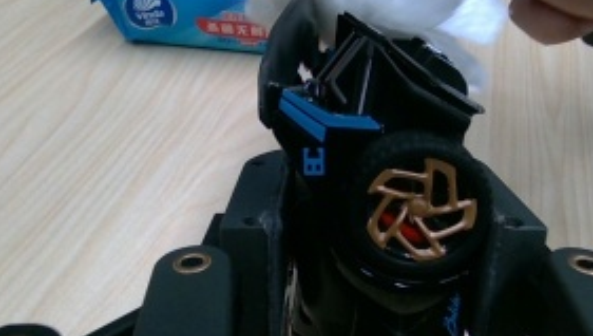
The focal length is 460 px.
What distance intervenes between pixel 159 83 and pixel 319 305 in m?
0.247

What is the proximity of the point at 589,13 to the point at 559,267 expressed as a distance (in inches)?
5.32

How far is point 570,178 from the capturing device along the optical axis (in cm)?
24.6

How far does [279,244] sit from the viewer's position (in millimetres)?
79

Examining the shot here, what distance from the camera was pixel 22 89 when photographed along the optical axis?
298mm

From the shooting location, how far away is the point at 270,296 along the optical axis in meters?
0.078

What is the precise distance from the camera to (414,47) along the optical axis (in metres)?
0.083

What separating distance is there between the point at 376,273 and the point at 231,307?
0.088 ft

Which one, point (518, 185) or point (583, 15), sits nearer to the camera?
point (583, 15)

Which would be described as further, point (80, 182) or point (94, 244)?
point (80, 182)

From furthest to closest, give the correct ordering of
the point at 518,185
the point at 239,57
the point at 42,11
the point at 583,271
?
1. the point at 42,11
2. the point at 239,57
3. the point at 518,185
4. the point at 583,271

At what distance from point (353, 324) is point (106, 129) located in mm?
230

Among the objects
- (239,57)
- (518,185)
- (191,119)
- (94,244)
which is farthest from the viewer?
(239,57)

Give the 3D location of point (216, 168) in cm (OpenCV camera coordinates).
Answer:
(-4.3, 0.0, 25.2)

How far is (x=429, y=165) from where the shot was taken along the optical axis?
7.4cm

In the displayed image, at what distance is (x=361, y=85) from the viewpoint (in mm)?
78

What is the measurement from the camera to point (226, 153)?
0.259m

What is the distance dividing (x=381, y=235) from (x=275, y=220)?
1.8cm

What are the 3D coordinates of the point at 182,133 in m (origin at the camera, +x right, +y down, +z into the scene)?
(-0.066, -0.020, 0.270)

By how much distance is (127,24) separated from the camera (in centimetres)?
31.5

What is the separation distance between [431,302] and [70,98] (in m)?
0.277

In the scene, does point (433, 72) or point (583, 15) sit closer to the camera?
point (433, 72)

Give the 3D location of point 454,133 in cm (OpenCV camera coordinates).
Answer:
(2.8, -0.6, 8.1)
